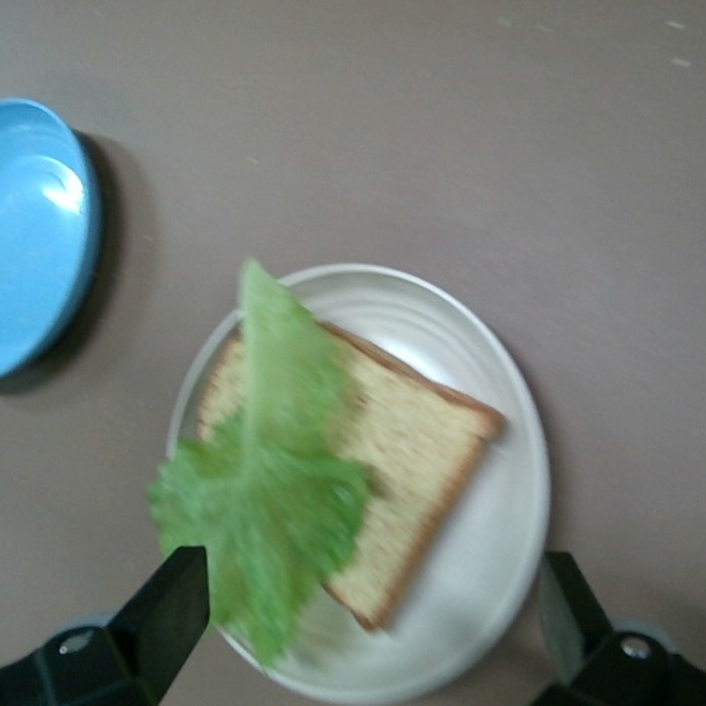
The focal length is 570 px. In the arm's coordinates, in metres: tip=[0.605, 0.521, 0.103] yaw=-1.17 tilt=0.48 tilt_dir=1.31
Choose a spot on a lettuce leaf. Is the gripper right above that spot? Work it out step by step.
Lettuce leaf: pixel (258, 493)
Going straight down, the gripper lands at: (478, 522)
Offset right in the image ≈ -0.087 m
Offset up in the image ≈ 0.015 m
Image right, in the arm's axes = (cos(yaw), sin(yaw)) = (cos(-1.17), sin(-1.17)) = (0.390, -0.921)
Image up, in the arm's axes = (-sin(yaw), cos(yaw)) = (0.921, 0.390)
Move = offset right × image right + offset up × image up = -0.087 × (0.390, -0.921) + 0.015 × (0.921, 0.390) = (-0.020, 0.086) m
Goal = tip + move = (0.605, 0.521) + (-0.020, 0.086) = (0.585, 0.607) m
Length of the move = √((-0.020)² + 0.086²) = 0.088 m
Lined up (within 0.02 m)? 0.088 ≥ 0.02, so no
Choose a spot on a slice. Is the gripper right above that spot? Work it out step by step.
Slice: pixel (421, 434)
Going straight down, the gripper lands at: (478, 522)
Offset right in the image ≈ -0.020 m
Offset up in the image ≈ 0.040 m
Image right, in the arm's axes = (cos(yaw), sin(yaw)) = (cos(-1.17), sin(-1.17)) = (0.390, -0.921)
Image up, in the arm's axes = (-sin(yaw), cos(yaw)) = (0.921, 0.390)
Move = offset right × image right + offset up × image up = -0.020 × (0.390, -0.921) + 0.040 × (0.921, 0.390) = (0.029, 0.034) m
Goal = tip + move = (0.605, 0.521) + (0.029, 0.034) = (0.634, 0.555) m
Length of the move = √(0.029² + 0.034²) = 0.045 m
Lined up (within 0.02 m)? 0.045 ≥ 0.02, so no
